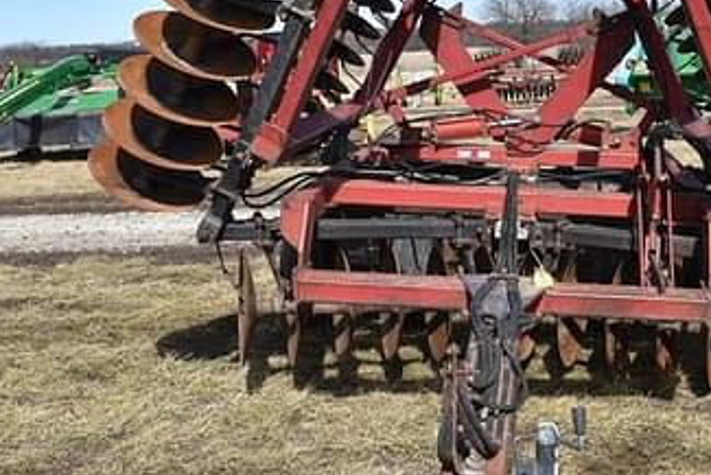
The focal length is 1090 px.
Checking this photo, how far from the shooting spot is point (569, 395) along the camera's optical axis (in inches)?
209

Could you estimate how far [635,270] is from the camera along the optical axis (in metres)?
5.79

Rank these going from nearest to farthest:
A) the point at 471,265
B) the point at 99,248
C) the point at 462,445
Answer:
1. the point at 462,445
2. the point at 471,265
3. the point at 99,248

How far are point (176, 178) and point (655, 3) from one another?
298cm

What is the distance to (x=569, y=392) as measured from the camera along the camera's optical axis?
5340mm

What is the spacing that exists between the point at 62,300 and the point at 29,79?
12347 mm

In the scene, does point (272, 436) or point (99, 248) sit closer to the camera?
point (272, 436)

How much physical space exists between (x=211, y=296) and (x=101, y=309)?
74 cm

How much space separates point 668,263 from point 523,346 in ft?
2.73

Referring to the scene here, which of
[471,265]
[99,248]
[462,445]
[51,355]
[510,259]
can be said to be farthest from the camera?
[99,248]

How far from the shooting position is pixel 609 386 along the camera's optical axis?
5372mm

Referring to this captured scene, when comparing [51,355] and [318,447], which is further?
[51,355]

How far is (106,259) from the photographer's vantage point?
9544mm

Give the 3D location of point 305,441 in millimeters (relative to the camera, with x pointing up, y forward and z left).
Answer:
(-902, 4951, 217)

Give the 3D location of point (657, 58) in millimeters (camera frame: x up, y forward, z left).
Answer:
(1037, 6113, -1745)

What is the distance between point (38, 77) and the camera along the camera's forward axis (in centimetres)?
1930

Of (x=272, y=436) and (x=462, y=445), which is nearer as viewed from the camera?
(x=462, y=445)

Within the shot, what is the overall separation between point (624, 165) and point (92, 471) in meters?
3.31

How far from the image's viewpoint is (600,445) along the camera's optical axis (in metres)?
4.69

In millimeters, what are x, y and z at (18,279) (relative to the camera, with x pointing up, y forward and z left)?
(-318, 8965, 2644)

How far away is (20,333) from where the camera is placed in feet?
23.5

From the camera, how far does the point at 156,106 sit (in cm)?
536

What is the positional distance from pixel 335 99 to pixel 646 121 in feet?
8.32
